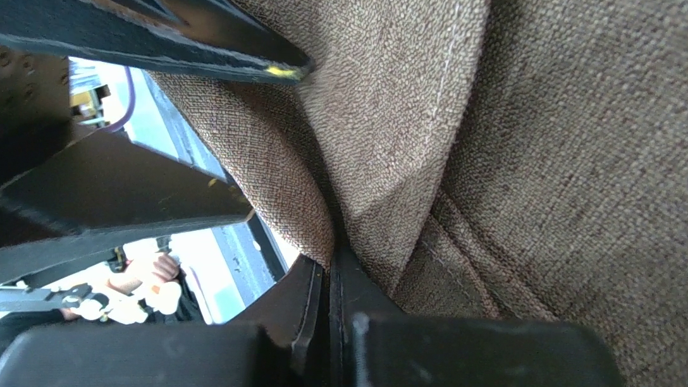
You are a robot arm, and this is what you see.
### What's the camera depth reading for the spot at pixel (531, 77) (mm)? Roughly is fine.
78

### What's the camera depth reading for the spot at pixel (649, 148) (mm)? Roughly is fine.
66

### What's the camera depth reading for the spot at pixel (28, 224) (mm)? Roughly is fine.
112

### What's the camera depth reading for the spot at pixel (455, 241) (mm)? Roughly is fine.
107

